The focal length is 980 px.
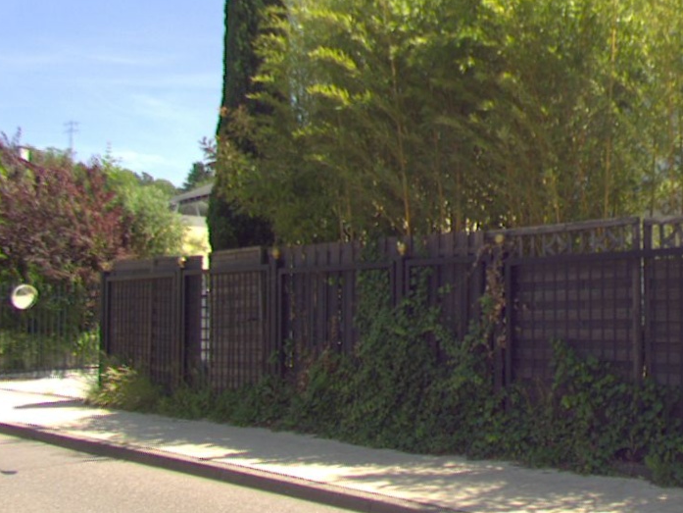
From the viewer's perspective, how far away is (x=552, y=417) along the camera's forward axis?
26.3 feet

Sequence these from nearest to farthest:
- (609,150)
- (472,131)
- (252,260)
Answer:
(609,150)
(472,131)
(252,260)

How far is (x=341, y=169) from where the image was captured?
10.2 meters

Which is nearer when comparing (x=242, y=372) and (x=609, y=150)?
(x=609, y=150)

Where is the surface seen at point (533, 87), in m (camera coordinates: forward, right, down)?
(8.45, 1.68, -1.44)

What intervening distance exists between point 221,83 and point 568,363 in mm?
7593

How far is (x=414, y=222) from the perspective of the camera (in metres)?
10.1

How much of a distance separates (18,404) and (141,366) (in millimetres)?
2963

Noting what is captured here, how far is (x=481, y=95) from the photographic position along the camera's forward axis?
9.15 metres

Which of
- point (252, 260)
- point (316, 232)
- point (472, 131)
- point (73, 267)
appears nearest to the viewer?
point (472, 131)

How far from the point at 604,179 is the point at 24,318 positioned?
14.4 metres

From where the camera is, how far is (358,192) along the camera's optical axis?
10.7m

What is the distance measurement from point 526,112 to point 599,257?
1441mm

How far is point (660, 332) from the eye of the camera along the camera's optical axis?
7.37 metres

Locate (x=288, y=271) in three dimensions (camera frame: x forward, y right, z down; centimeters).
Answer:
(1124, -55, 16)

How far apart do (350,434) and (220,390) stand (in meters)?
2.95

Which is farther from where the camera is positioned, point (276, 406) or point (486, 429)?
point (276, 406)

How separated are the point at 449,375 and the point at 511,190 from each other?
1.78 m

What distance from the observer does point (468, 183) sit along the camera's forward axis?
9426mm

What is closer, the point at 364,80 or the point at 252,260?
the point at 364,80

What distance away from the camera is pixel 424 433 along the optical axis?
898 cm

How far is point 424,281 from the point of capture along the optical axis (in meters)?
9.47

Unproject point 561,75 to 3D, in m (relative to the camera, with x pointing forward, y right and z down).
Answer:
(8.36, 1.91, -1.54)
